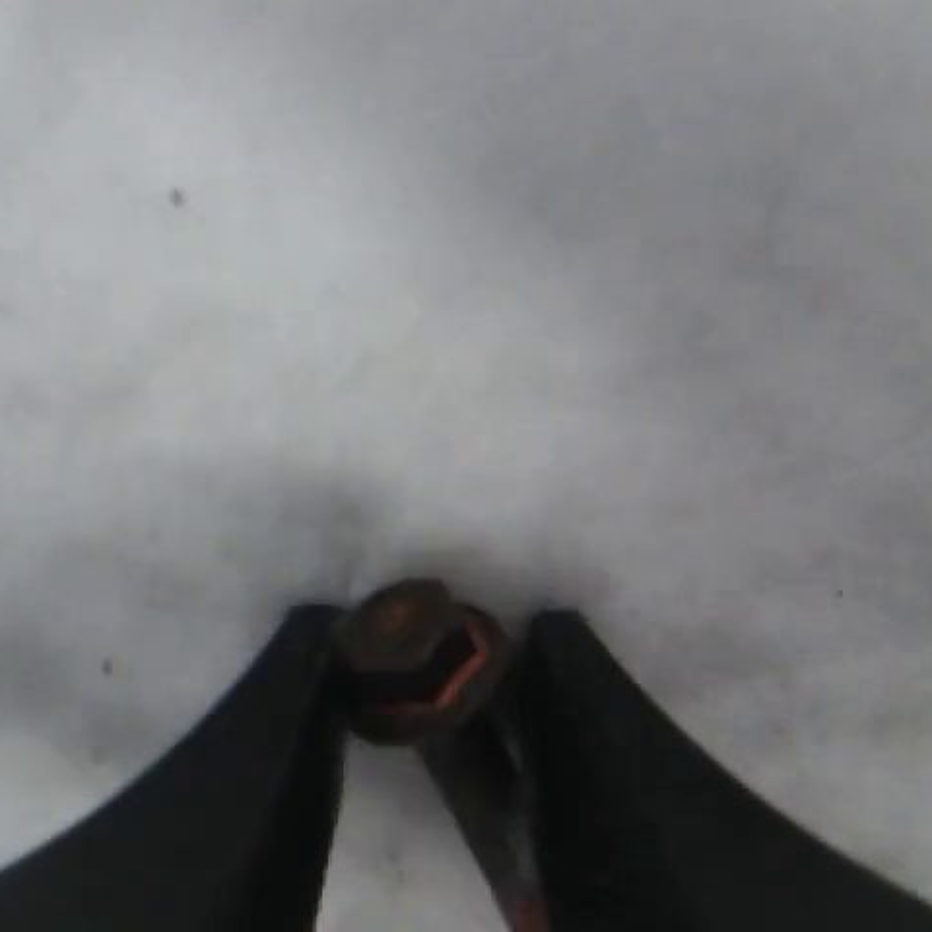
Prompt: depth from camera for the rusty hex-head bolt at pixel column 420, row 655
Response: approx. 10.3 cm

Prompt: What's the grasp width for the rusty hex-head bolt at pixel column 420, row 655?
Response: approx. 1.9 cm

